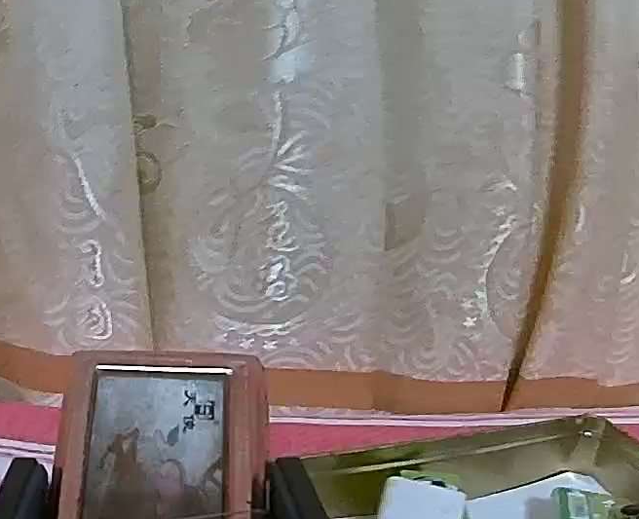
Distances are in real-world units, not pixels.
how far away is the point at x=390, y=170 from the point at x=181, y=129
Roughly is fine.
14 cm
What's the z-distance of the point at x=480, y=62 from the camera? Roughly is fine.
38 cm
Work out how far the point at x=312, y=441 is from the camera's viewpoint. Roughly is fine.
38 cm
24 cm — is the point at x=181, y=129 closer than that to the camera? Return a boolean.
false
Let me know the depth of the point at x=405, y=287. Roughly is fine.
42 cm
camera to the point at x=390, y=170 distance pls
Roughly is fine.
41 cm
How far would I have to move to get from the point at x=340, y=419 to the point at x=405, y=287 in a straight line? Roughly is fine.
10 cm
